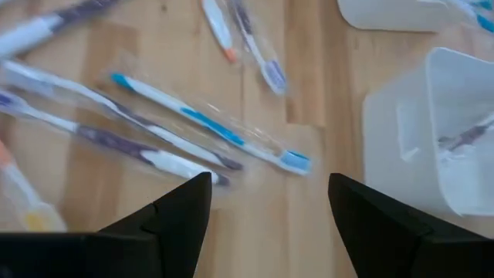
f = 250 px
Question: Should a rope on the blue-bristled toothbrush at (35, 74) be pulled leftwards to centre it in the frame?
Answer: no

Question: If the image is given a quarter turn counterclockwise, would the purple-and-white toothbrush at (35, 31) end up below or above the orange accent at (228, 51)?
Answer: below

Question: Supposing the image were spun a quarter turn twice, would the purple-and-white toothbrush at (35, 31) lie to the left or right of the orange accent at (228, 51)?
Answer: right

